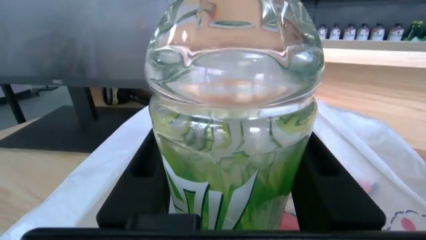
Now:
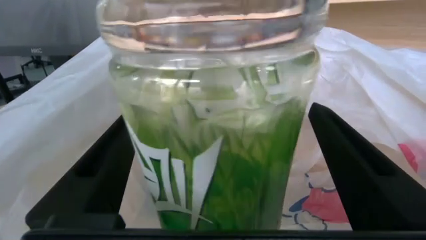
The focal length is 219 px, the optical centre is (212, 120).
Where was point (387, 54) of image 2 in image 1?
[338, 116]
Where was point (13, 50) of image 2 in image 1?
[36, 81]
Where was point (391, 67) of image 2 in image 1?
[340, 125]
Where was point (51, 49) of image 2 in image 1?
[70, 81]
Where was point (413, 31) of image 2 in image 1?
[375, 82]
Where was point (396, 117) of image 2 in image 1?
[345, 162]
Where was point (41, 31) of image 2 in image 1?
[62, 66]
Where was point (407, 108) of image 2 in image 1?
[352, 157]
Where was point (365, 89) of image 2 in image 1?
[323, 140]
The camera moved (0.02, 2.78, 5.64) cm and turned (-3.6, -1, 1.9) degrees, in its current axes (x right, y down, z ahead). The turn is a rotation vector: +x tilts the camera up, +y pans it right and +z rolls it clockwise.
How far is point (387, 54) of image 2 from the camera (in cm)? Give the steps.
In image 1: (338, 116)
Lens distortion: small
Without the rotation = (338, 116) rotated by (3.6, 1, -1.9) degrees = (343, 98)
Disparity in x = 343 - 387 = -44 px
Pixels from centre = 343 - 212 = 131 px
Depth = (focal length * move right - pixels from centre * move ahead) / disparity = (219 * 0.02 - 131 * 5.64) / (-44) = (4.38 - 738.84) / (-44) = -734.46 / (-44) = 16.7 cm
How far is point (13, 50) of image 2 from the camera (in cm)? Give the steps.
In image 1: (36, 81)
Lens distortion: small
Without the rotation = (36, 81) rotated by (3.6, 1, -1.9) degrees = (39, 73)
Disparity in x = 39 - 13 = 26 px
Pixels from centre = 39 - 212 = -173 px
Depth = (focal length * move right - pixels from centre * move ahead) / disparity = (219 * 0.02 - (-173) * 5.64) / 26 = (4.38 - (-975.72)) / 26 = 980.1 / 26 = 37.7 cm
